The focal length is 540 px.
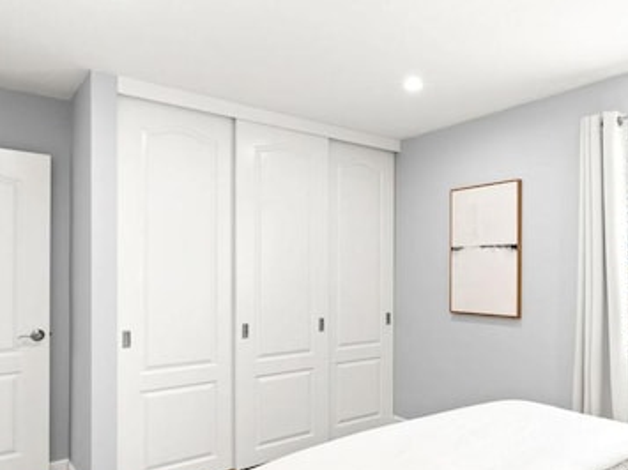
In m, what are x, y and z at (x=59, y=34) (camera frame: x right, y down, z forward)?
(-1.14, -0.92, 2.82)

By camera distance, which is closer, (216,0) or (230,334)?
(216,0)

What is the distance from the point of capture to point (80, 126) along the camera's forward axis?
3.54 m

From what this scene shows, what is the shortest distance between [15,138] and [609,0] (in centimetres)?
347

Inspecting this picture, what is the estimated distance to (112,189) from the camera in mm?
3273

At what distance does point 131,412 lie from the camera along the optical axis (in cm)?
333

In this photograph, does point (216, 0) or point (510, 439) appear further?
point (216, 0)

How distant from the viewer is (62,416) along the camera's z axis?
3.76 meters

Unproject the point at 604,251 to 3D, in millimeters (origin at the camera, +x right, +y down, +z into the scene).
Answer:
(1585, 87, 2705)

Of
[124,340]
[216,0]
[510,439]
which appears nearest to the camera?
[510,439]

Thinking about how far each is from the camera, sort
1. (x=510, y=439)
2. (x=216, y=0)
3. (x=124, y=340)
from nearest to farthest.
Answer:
(x=510, y=439) < (x=216, y=0) < (x=124, y=340)

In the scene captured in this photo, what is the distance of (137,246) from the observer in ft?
11.2

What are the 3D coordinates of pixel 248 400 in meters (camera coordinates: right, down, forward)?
(-0.42, 1.13, 3.69)

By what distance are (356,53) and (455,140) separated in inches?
55.0

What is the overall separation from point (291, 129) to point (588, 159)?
2.02 m

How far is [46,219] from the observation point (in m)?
3.73

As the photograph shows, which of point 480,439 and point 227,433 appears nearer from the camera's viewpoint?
point 480,439

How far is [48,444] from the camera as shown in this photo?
143 inches

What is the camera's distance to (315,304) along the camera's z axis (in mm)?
4007

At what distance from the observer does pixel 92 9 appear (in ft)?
8.37

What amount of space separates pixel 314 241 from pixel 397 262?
818 mm

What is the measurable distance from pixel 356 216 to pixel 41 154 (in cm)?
210

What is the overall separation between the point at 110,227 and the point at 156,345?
29.8 inches
